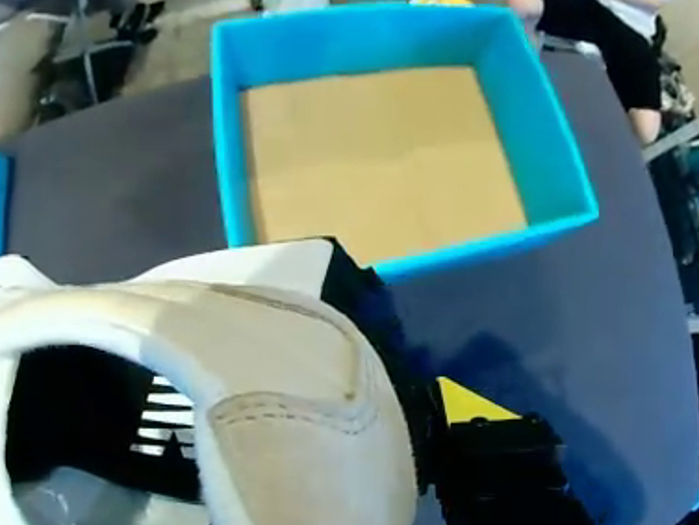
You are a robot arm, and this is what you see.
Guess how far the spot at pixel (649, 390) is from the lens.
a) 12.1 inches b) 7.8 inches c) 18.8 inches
c)
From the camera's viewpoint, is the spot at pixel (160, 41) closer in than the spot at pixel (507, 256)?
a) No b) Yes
a)
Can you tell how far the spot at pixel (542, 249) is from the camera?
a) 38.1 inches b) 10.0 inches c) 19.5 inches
c)
